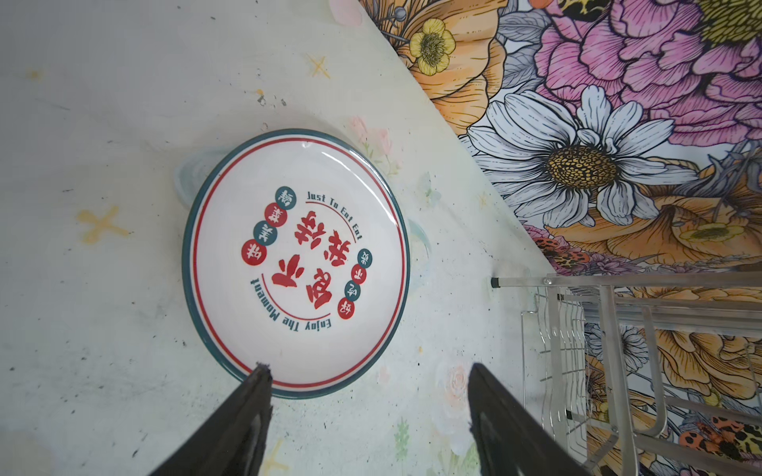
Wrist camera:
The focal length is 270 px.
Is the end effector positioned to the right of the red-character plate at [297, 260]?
yes
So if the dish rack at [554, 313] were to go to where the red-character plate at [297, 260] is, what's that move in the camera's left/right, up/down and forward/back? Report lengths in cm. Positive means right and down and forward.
-31.8, -8.5, -14.9
